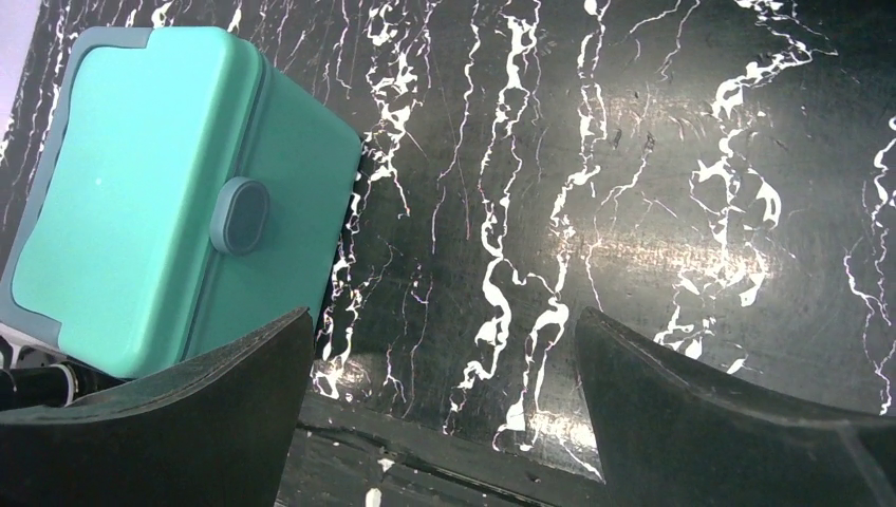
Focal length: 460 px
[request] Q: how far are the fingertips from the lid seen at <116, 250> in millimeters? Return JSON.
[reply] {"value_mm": 221}
